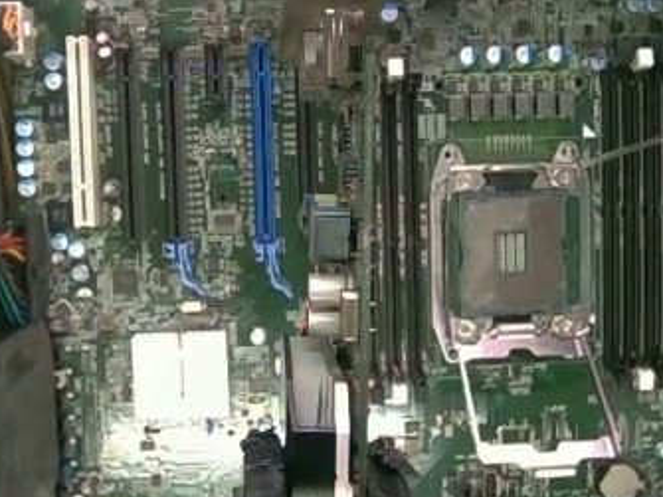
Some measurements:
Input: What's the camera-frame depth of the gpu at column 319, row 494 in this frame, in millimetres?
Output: about 135 millimetres
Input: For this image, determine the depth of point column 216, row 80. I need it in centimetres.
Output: about 35.4 centimetres
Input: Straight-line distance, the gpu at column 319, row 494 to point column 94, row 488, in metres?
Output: about 0.268 metres
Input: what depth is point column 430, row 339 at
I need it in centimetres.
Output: about 37.3 centimetres
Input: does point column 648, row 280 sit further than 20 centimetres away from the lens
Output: yes
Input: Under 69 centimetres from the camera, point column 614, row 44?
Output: yes
